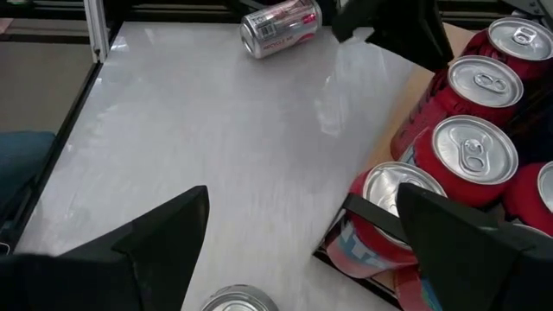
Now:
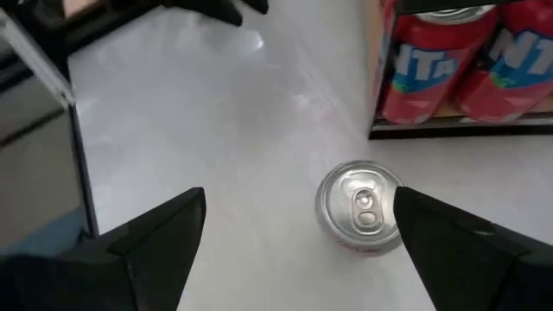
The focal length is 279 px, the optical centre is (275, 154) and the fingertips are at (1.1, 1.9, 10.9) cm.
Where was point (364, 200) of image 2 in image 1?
out of view
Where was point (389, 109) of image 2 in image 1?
[331, 251]
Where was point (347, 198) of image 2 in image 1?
out of view
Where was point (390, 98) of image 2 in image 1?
[333, 246]
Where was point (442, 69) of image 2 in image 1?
[374, 262]
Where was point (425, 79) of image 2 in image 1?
[359, 257]
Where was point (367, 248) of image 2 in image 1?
out of view
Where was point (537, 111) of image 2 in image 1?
out of view
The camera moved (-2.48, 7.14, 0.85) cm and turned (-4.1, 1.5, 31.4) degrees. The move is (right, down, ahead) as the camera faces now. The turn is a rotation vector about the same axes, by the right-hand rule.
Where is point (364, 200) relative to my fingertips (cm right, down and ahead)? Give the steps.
Same point in image 1: out of view, so can't triangulate
Estimated depth ≈ 17.2 cm
Right of the camera = (x - centre x) × depth / focal length = (364 - 275) × 17.2 / 279 = 5.5 cm
Down from the camera = (y - centre y) × depth / focal length = (200 - 154) × 17.2 / 279 = 2.8 cm
From the fingertips = (right, down, depth) - fingertips = (5.5, 2.8, 17.2) - (1.1, 1.9, 10.9) = (4.4, 0.9, 6.3) cm
Between the fingers? no
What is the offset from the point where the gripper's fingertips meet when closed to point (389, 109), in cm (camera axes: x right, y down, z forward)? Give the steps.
Same point in image 1: (331, 251)
Lens distortion: small
Without the rotation = (331, 251) rotated by (4.1, -1.5, -31.4) degrees = (359, 189)
Shift in y = 189 - 109 = 80 px
Pixels from centre = 189 - 154 = 35 px
Depth = (focal length × move down - pixels from centre × move ahead) / shift = (279 × 7.14 - 35 × 0.85) / 80 = (1992.06 - 29.75) / 80 = 1962.31 / 80 = 24.5 cm
Right of the camera = (x - centre x) × depth / focal length = (389 - 275) × 24.5 / 279 = 10.0 cm
Down from the camera = (y - centre y) × depth / focal length = (109 - 154) × 24.5 / 279 = -4.0 cm
From the fingertips = (right, down, depth) - fingertips = (10.0, -4.0, 24.5) - (1.1, 1.9, 10.9) = (8.9, -5.9, 13.6) cm
Between the fingers? no
